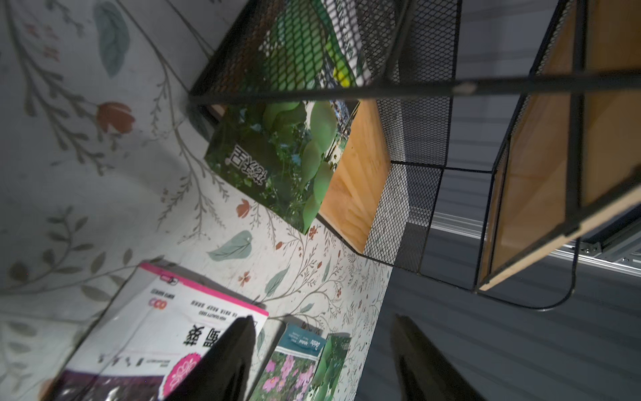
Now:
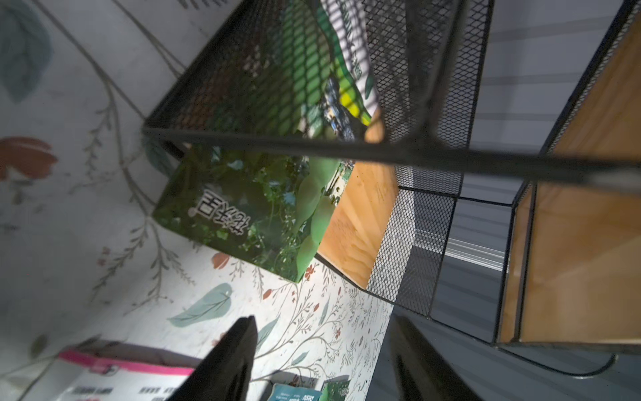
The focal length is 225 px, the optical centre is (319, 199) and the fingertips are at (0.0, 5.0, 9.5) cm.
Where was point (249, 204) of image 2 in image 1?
[266, 160]
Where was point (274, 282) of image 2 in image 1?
[284, 236]
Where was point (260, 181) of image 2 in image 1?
[273, 142]
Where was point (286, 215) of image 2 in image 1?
[294, 173]
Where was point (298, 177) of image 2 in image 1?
[302, 142]
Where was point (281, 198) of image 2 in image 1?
[290, 158]
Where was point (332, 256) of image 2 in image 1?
[332, 218]
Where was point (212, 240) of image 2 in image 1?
[241, 185]
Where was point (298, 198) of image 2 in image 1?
[303, 160]
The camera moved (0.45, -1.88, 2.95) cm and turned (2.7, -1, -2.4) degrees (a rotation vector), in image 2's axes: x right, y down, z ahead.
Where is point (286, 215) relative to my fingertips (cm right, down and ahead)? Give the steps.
Match in image 1: (294, 173)
Lens distortion: small, but non-square pixels can throw off triangulation
Estimated depth ≈ 13.0 cm
Right of the camera = (x - centre x) × depth / focal length = (286 - 319) × 13.0 / 225 = -1.9 cm
Down from the camera = (y - centre y) × depth / focal length = (215 - 199) × 13.0 / 225 = 0.9 cm
From the fingertips = (right, down, depth) - fingertips = (-1.9, 0.9, 13.0) - (0.0, 5.0, 9.5) = (-1.9, -4.1, 3.5) cm
Would the fingertips close on that exact spot? no
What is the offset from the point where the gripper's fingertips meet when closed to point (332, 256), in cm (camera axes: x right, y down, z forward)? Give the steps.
Match in image 1: (332, 218)
Lens distortion: small, but non-square pixels can throw off triangulation
Estimated depth ≈ 20.3 cm
Right of the camera ≈ 1.2 cm
Down from the camera ≈ 4.8 cm
From the fingertips = (right, down, depth) - fingertips = (1.2, 4.8, 20.3) - (0.0, 5.0, 9.5) = (1.2, -0.2, 10.8) cm
Would the fingertips close on that exact spot? no
